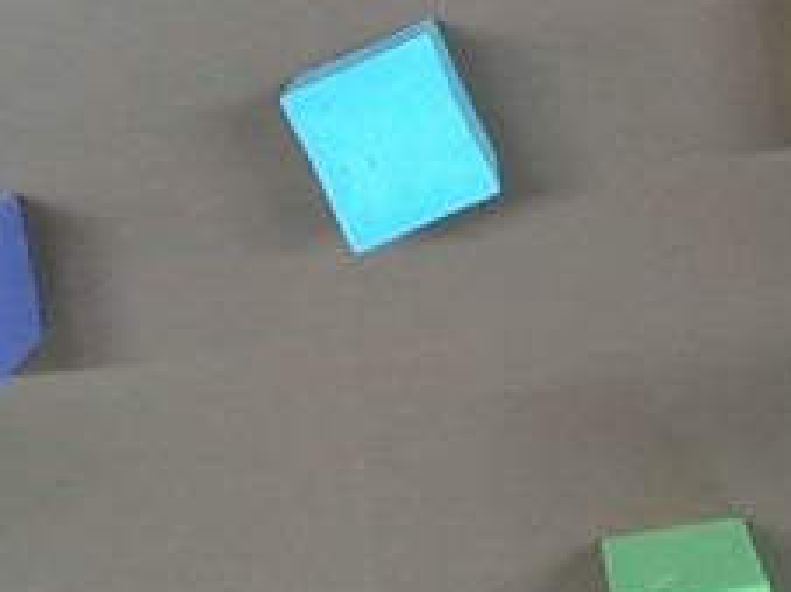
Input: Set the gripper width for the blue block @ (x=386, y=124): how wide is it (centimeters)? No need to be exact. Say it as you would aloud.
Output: Six centimetres.
